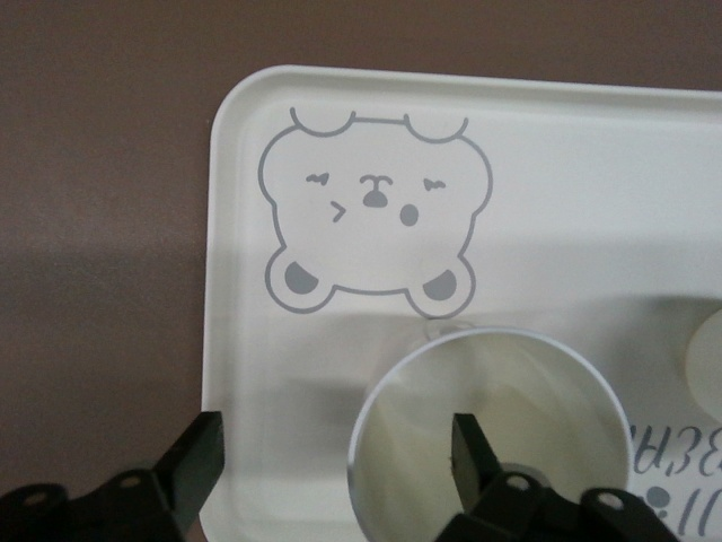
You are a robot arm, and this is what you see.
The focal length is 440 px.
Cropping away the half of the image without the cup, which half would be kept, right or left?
right
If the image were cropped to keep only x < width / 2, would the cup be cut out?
yes
